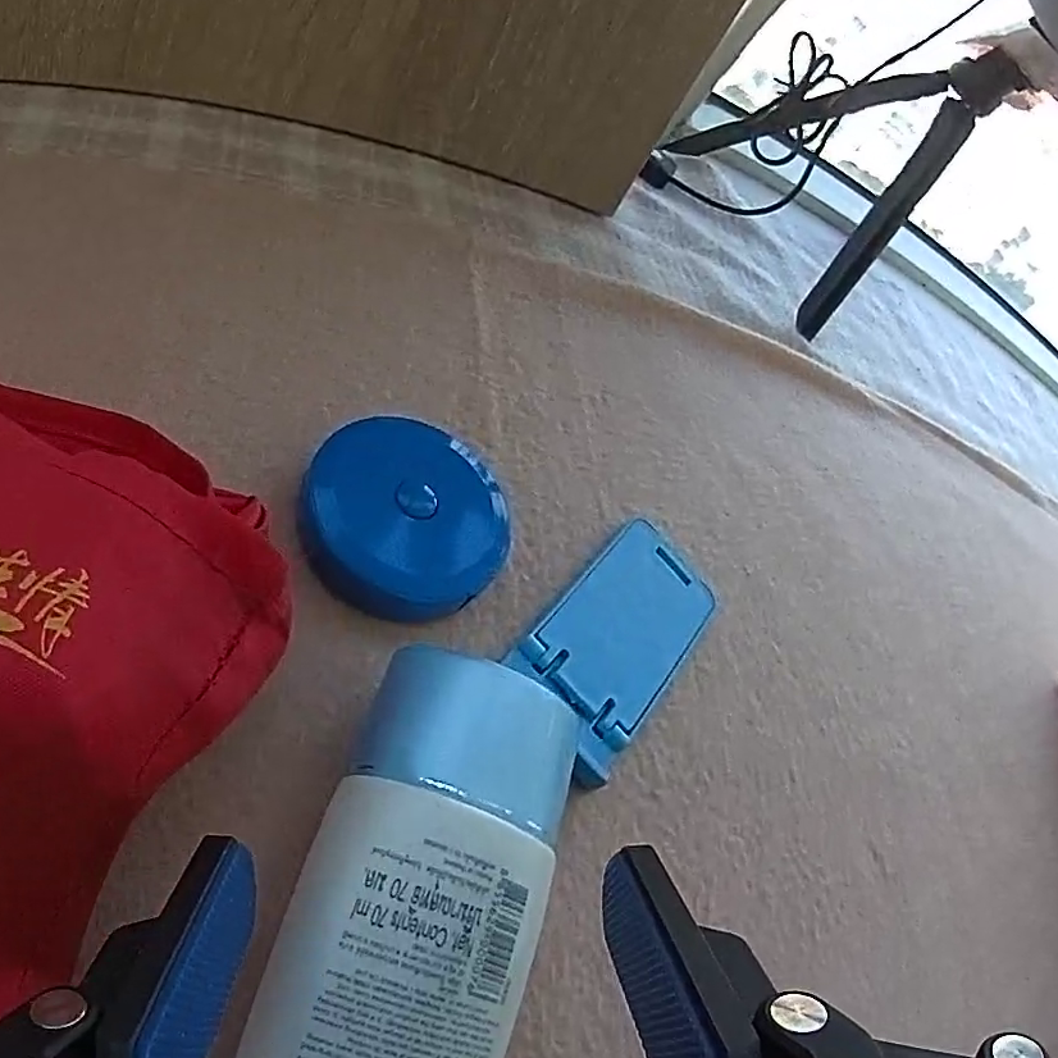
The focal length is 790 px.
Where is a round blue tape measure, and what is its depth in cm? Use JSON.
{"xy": [402, 518], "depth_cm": 17.4}
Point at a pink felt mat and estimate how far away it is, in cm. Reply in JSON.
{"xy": [810, 569], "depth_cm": 25.1}
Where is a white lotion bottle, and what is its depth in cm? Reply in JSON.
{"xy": [374, 1004], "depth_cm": 11.8}
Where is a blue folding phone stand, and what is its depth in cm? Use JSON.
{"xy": [618, 646], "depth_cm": 19.5}
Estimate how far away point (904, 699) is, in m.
0.25
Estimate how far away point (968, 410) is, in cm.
40.6
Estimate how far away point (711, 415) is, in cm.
26.1
